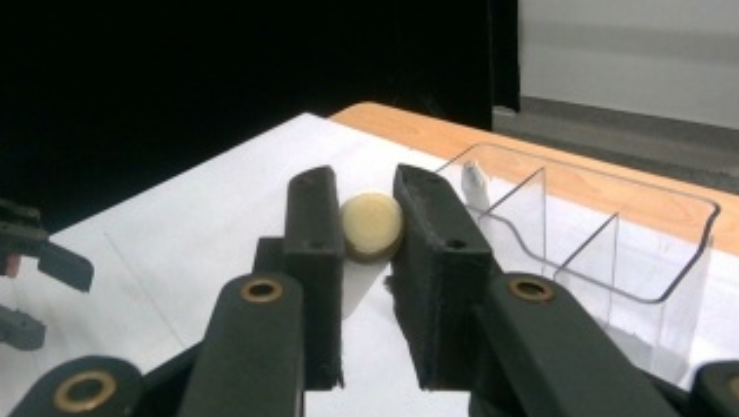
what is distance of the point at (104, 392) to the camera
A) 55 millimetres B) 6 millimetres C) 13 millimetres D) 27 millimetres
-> A) 55 millimetres
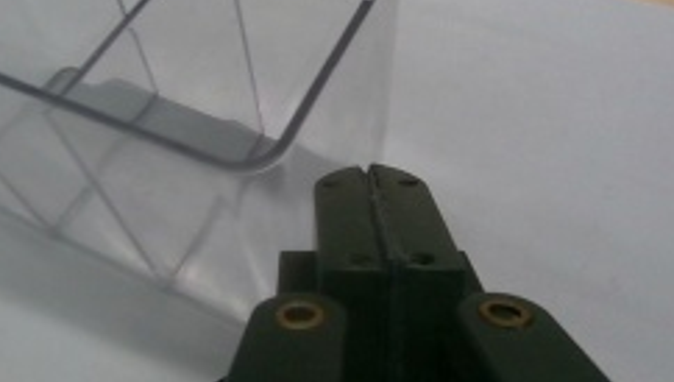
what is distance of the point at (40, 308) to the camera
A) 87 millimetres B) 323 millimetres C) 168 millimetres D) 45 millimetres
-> C) 168 millimetres
